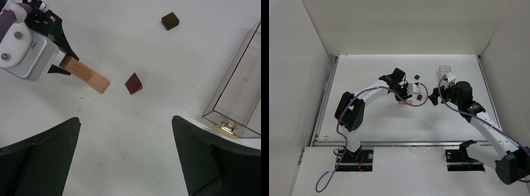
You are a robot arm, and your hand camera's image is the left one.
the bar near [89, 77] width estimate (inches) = 1.1
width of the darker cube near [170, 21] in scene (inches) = 1.3
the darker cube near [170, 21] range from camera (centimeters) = 36.1
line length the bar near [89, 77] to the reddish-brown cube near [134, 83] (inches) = 3.8
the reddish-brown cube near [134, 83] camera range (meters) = 0.331
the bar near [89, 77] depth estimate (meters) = 0.345
